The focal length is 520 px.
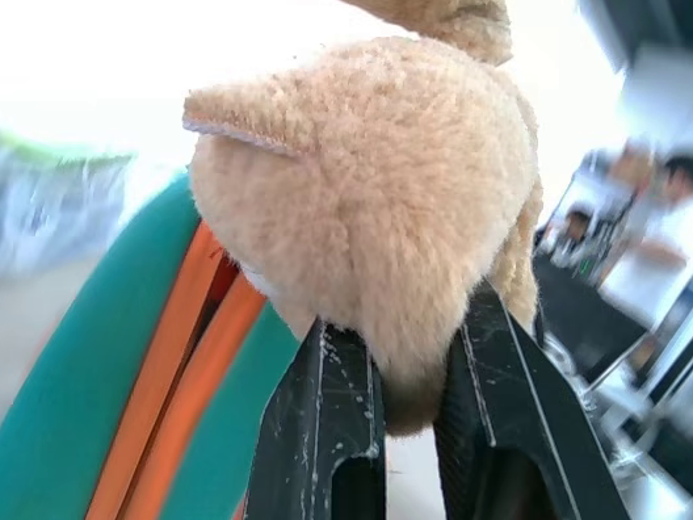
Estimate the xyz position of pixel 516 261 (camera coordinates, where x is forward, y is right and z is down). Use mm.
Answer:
(86, 28, 0)

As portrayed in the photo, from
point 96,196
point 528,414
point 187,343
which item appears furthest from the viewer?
point 96,196

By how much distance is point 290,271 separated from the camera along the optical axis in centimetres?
7.3

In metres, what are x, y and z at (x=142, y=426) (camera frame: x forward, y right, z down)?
(0.124, -0.049, 0.040)

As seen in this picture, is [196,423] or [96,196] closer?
[196,423]

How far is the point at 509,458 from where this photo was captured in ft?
0.194

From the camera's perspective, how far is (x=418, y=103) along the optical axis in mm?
77

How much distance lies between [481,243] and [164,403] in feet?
0.291

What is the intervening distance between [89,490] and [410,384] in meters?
0.098

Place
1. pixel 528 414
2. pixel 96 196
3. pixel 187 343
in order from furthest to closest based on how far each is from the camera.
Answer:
1. pixel 96 196
2. pixel 187 343
3. pixel 528 414

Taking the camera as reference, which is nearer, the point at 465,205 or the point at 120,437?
the point at 465,205

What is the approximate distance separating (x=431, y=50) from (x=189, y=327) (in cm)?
8.0

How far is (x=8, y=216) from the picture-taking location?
44.7 cm

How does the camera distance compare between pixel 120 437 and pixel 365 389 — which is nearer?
pixel 365 389

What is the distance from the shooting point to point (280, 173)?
0.074 metres

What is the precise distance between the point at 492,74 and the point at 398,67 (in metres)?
0.023

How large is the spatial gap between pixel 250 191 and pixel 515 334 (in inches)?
1.67

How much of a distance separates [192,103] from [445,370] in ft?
0.178

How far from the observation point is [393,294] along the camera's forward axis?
0.067 m

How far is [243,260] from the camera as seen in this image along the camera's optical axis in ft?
0.261

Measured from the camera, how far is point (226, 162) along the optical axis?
3.12 inches

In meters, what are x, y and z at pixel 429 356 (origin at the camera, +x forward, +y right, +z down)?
(0.068, 0.011, 0.013)

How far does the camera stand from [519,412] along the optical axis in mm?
61
